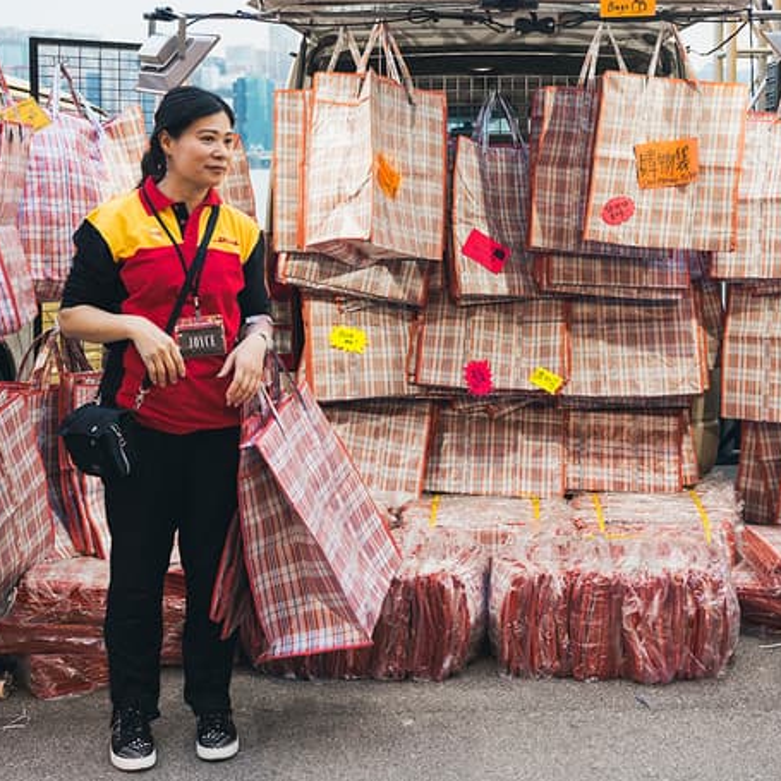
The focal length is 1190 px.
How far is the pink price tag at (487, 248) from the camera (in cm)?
494.5
